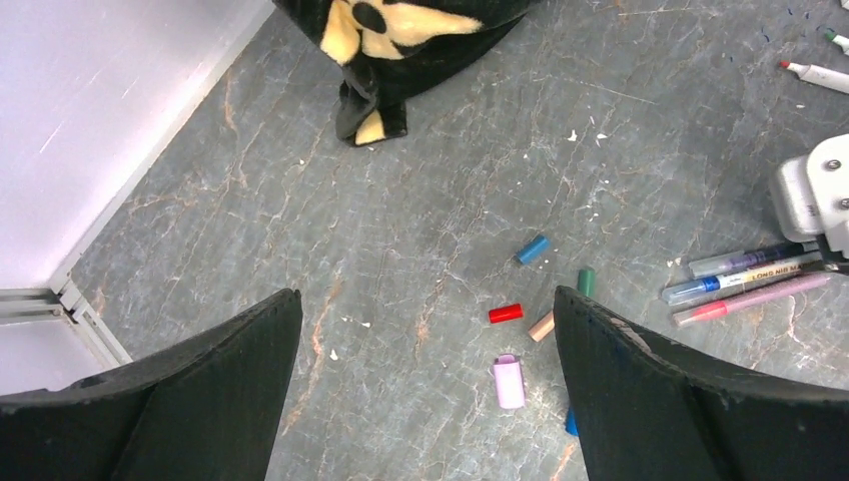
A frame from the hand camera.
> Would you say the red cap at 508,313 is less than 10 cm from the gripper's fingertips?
no
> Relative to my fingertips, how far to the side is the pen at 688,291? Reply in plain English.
Laterally, the pen at 688,291 lies away from the gripper tips by 8.6 in to the right.
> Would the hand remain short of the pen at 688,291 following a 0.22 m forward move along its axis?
no
